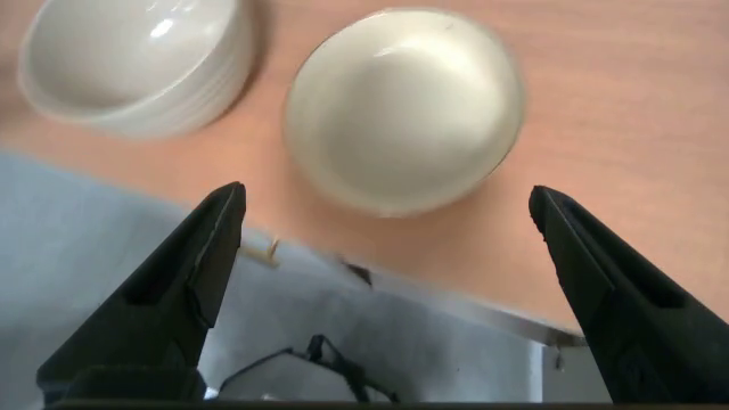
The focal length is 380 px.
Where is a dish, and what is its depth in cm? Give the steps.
Location: (406, 108)
Edge pixels: (322, 192), (486, 28)
Apparent size = √((486 − 322)² + (192 − 28)²) = 232 px
Physical size ≈ 14.9 cm
Depth = focal length × physical size ÷ apparent size = 380 × 14.9 ÷ 232 = 24.4 cm
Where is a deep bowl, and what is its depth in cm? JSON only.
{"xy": [130, 57], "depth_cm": 26.8}
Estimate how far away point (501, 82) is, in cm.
23.0
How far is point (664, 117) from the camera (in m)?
0.228
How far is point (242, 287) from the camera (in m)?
1.063
